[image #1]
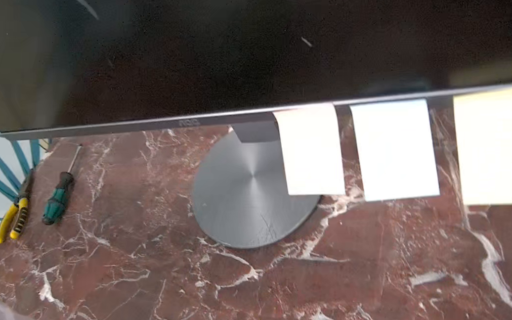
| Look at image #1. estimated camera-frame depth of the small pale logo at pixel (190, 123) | 32.9 centimeters |
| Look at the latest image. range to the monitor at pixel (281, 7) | 21.2 centimeters |
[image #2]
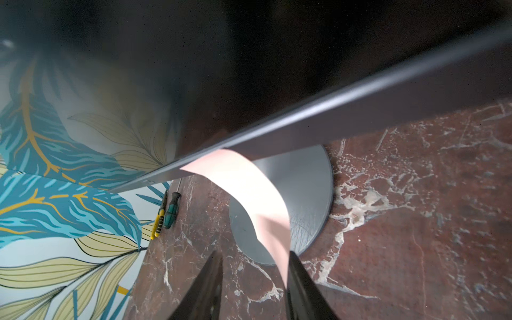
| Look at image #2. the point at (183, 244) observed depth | 44.7 centimeters |
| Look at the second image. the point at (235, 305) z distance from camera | 26.3 centimeters |
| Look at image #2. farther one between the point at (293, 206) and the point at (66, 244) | the point at (66, 244) |
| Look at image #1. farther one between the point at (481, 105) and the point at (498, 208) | the point at (498, 208) |
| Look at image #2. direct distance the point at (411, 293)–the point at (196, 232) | 38.8 centimeters |
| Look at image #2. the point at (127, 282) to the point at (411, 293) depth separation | 47.8 centimeters |
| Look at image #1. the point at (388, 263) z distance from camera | 36.8 centimeters |
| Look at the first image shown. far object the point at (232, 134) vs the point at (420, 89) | the point at (232, 134) |
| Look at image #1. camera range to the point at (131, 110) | 33.3 centimeters |
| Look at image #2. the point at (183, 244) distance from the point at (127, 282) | 37.3 centimeters |
